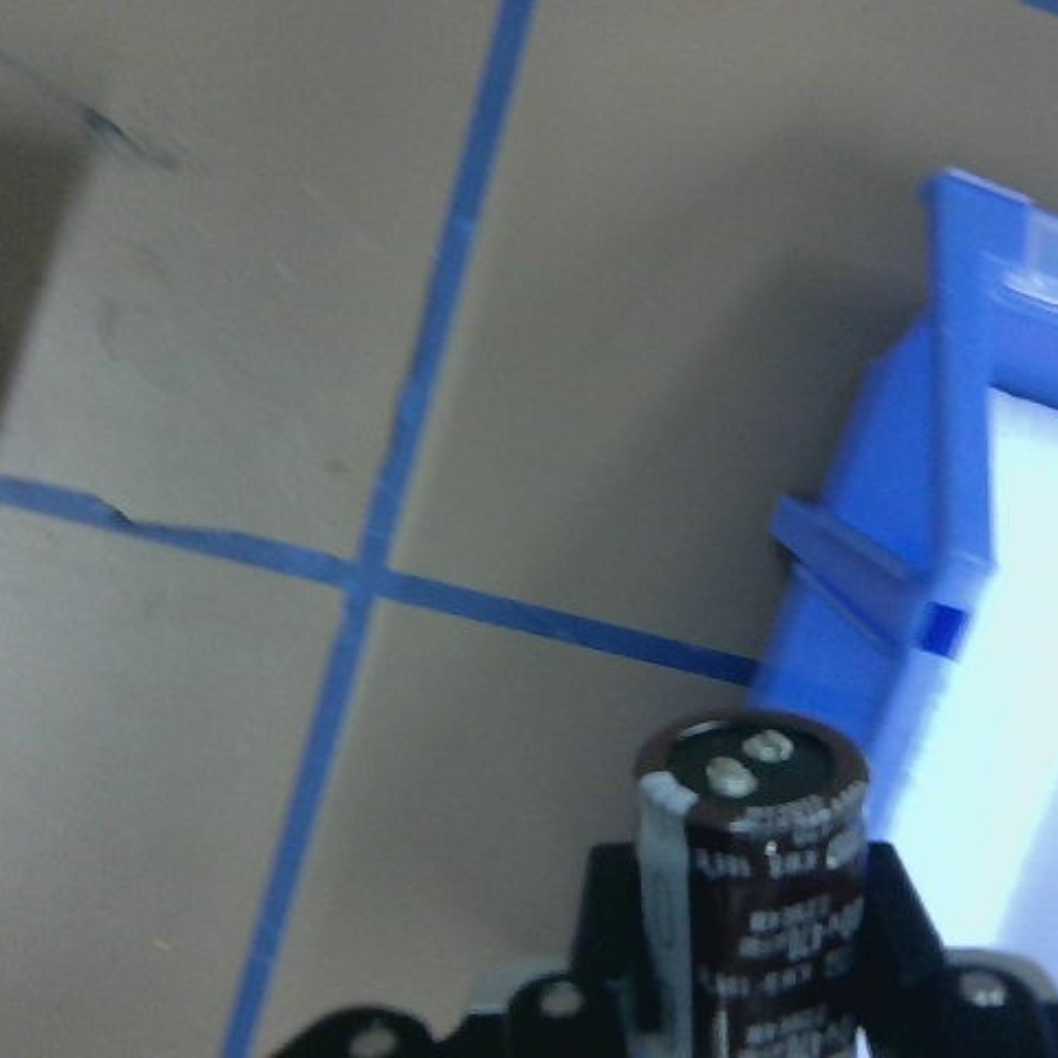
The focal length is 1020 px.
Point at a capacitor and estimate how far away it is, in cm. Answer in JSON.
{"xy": [750, 847], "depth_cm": 12.4}
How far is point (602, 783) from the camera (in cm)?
35.1
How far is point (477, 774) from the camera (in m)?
0.345
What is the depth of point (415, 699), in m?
0.338
